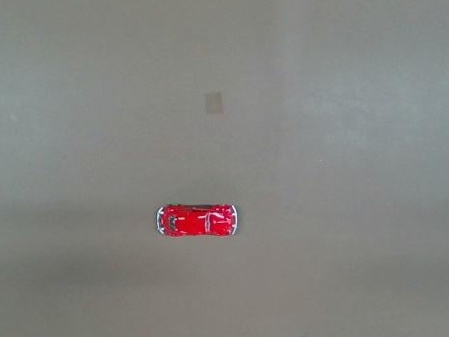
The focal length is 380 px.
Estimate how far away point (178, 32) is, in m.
0.538
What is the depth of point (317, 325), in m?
0.596
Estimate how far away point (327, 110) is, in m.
0.549
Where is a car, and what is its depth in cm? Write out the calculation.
Pixel: (177, 219)
Endpoints: (156, 220), (236, 220)
Size in the image = 236 - 156 = 80 px
Real size ≈ 11.8 cm
Distance = focal length × real size / size in the image = 380 × 11.8 / 80 = 56.0 cm
